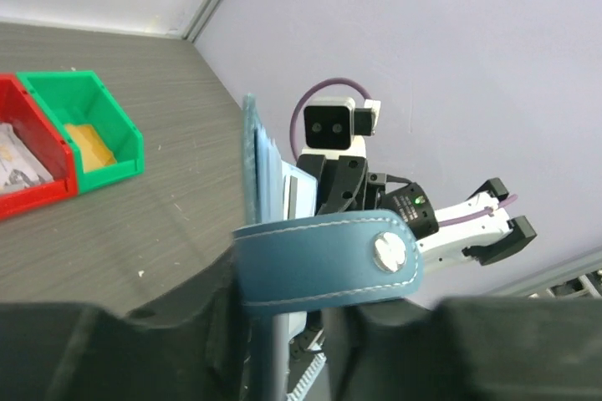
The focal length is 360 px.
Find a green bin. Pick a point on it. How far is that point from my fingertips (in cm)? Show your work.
Where the fingertips would meet: at (284, 246), depth ≈ 14.9 cm
Green bin: at (75, 100), depth ≈ 60.1 cm
Forward = object depth - fingertip depth = 60.1 - 14.9 = 45.2 cm
Right of the fingertips ≈ -35.8 cm
Down from the fingertips ≈ -18.9 cm
Distance = √(forward² + right² + down²) = √(45.2² + (-35.8)² + (-18.9)²) = 60.7 cm
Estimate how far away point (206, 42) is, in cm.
100.1
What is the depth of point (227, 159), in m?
0.831
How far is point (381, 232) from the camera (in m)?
0.085
